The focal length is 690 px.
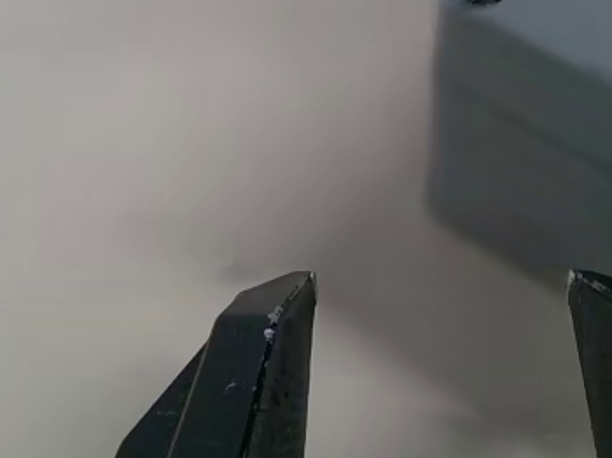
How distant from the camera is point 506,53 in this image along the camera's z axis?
88mm

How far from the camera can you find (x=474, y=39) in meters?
0.090

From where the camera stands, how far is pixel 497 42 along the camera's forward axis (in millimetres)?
88

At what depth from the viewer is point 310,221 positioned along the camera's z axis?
13.6cm

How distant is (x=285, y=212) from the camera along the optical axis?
0.454 ft

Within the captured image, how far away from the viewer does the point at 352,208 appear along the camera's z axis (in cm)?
13.6

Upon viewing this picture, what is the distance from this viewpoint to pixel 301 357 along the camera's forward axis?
0.278 feet

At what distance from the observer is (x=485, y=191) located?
0.364ft

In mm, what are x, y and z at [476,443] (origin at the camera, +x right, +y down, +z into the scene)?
(28, 34, 109)

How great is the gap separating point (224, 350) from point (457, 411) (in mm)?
56

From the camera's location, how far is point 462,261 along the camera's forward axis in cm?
12.7

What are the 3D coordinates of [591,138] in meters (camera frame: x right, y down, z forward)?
(0.038, -0.012, 0.089)

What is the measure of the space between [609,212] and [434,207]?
3.8 cm

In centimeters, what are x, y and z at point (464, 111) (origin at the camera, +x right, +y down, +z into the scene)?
(2.4, -1.8, 10.2)

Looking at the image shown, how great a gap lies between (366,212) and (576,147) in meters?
0.051
